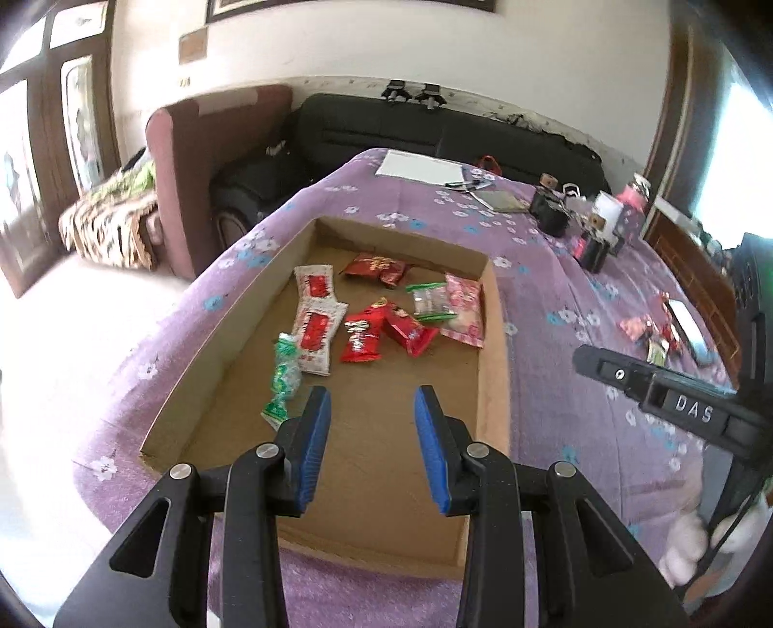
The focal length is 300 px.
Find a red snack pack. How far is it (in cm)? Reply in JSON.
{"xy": [401, 325], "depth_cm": 24.3}
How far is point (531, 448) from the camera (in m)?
0.191
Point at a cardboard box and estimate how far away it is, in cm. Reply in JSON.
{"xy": [371, 515], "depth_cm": 15.1}
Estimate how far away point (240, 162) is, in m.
1.224
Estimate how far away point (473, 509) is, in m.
0.061
